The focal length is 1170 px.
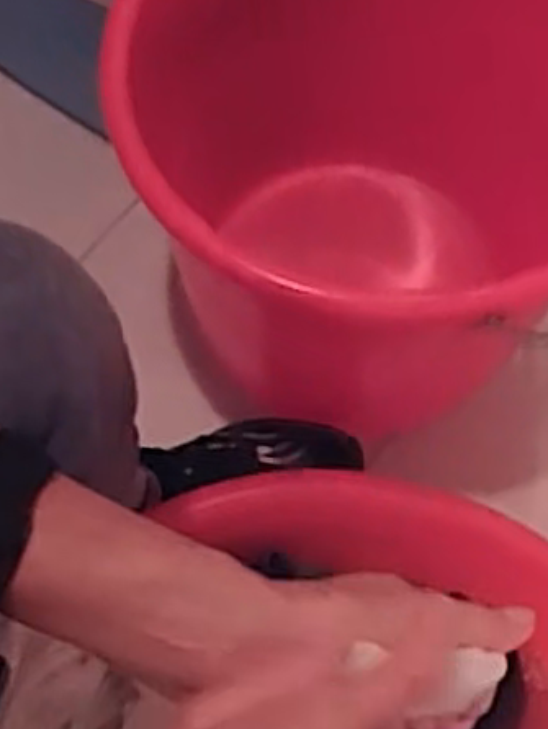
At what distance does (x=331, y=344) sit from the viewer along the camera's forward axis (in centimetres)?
92.0

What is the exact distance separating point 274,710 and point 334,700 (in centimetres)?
2.2

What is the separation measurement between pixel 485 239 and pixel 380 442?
20.2 centimetres

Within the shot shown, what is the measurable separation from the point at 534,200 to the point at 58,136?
43.4 cm

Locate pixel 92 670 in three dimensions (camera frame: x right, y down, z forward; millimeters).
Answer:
(-112, 188, 706)

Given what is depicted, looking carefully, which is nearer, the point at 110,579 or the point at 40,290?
the point at 110,579

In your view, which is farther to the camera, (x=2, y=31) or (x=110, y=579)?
(x=2, y=31)

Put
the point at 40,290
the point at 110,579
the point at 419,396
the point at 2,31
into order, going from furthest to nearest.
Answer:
the point at 2,31
the point at 419,396
the point at 40,290
the point at 110,579

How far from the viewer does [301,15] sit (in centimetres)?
86.8

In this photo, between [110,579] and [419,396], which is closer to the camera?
[110,579]

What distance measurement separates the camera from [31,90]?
3.601 feet

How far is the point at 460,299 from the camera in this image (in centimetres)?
65.7

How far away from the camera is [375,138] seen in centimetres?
97.4

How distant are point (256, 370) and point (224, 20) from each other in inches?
10.83

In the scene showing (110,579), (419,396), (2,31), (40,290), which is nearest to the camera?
(110,579)

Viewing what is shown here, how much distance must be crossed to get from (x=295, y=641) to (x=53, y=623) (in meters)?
0.084

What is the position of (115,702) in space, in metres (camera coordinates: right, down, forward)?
(-0.098, 0.208, 0.708)

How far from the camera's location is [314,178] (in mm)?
1029

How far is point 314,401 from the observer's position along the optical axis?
0.973 meters

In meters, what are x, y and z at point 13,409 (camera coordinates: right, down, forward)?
(-0.098, 0.017, 0.436)

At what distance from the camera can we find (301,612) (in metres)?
0.404

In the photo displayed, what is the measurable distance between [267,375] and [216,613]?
57.3cm

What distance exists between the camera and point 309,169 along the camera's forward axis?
3.341 ft
